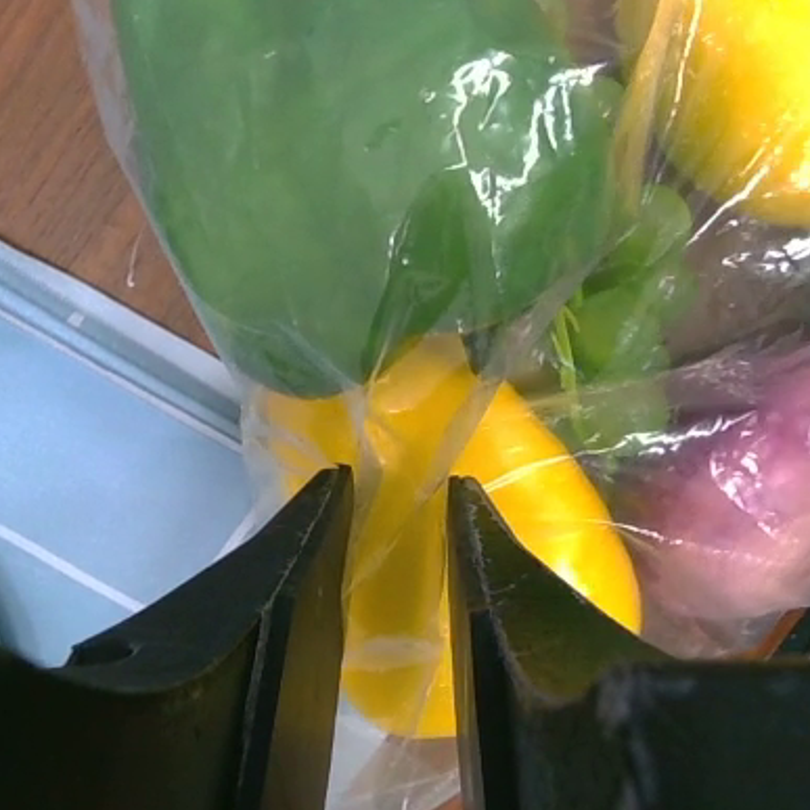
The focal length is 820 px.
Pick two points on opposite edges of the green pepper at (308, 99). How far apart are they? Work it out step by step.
Physical size: about 7.1 cm
Edges: (136, 171), (536, 5)
Size in pixels = sqrt((536 - 136)^2 + (171 - 5)^2) = 433 px
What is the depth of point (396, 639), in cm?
15.6
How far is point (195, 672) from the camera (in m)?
0.062
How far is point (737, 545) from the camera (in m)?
0.198
